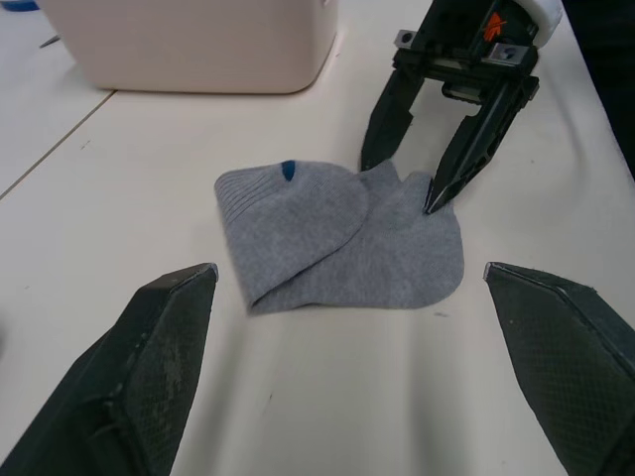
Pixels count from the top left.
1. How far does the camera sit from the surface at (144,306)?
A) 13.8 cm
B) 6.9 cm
B)
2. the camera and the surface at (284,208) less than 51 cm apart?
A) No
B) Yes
B)
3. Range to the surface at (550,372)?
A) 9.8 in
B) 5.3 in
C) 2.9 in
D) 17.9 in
C)
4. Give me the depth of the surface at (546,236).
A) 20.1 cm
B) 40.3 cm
A)
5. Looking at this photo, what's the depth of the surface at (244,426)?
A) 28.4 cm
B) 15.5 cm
B)
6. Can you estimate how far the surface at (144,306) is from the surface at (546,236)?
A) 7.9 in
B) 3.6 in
A)
